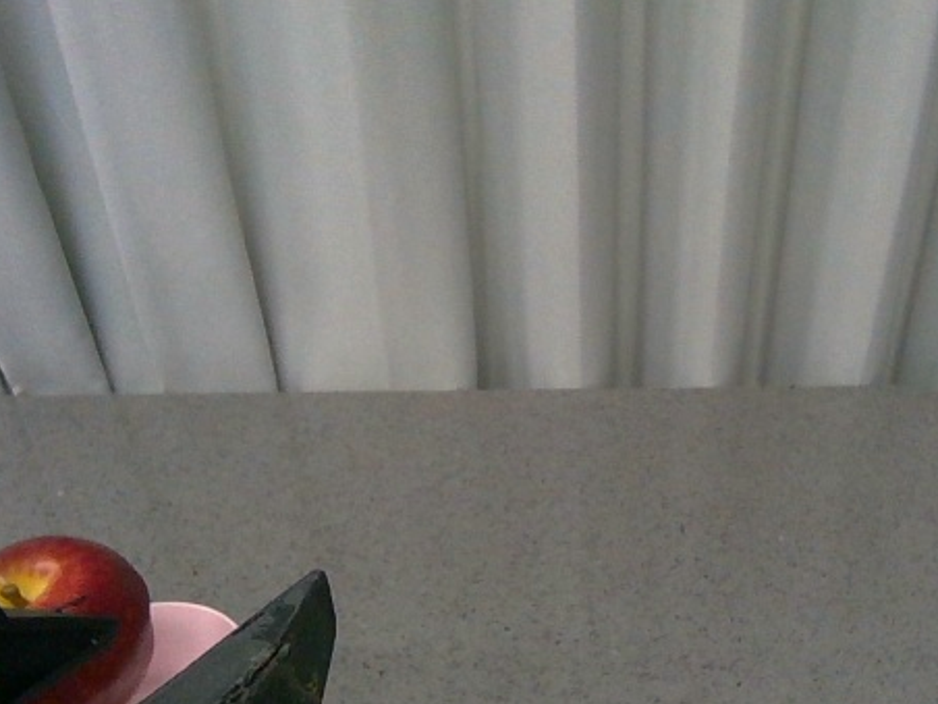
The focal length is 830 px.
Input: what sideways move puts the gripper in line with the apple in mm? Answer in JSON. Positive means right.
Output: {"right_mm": -234}
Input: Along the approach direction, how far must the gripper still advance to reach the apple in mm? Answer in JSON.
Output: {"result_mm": 192}
